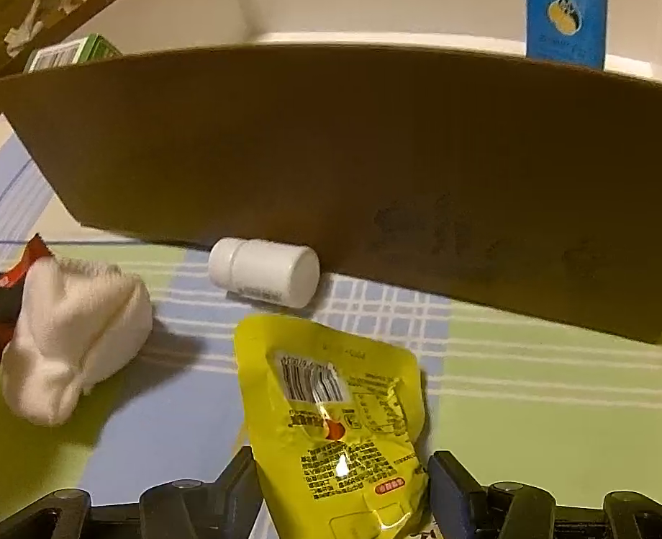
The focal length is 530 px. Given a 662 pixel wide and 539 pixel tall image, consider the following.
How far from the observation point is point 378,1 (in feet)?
1.248

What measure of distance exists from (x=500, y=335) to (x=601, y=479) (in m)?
0.073

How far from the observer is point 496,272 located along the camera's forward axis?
20.3 cm

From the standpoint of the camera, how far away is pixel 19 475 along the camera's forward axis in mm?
214

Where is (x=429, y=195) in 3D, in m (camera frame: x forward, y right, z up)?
(0.187, 0.035, 0.026)

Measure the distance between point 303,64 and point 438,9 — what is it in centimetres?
25.7

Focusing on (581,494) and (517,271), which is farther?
(517,271)

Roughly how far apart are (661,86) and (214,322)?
208 millimetres

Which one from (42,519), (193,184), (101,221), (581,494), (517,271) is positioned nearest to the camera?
(42,519)

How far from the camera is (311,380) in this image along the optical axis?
0.135 m

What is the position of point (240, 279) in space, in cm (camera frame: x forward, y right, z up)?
(23.9, -4.0, -0.4)

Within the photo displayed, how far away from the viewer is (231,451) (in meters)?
0.203

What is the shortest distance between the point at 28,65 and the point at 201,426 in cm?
21.3

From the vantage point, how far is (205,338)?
24.5cm

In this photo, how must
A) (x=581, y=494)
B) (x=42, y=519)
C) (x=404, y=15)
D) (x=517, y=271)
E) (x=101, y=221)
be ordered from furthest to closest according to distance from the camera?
(x=404, y=15), (x=101, y=221), (x=517, y=271), (x=581, y=494), (x=42, y=519)

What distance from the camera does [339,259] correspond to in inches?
9.49

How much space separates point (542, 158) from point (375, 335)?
106mm

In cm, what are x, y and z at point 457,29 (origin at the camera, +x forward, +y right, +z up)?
(37.3, 9.3, 18.3)

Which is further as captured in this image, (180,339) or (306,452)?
(180,339)

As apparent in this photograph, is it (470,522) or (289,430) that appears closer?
(470,522)

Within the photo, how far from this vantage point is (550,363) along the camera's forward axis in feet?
0.654

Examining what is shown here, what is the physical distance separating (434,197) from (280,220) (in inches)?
2.97

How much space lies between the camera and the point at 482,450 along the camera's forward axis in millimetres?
183
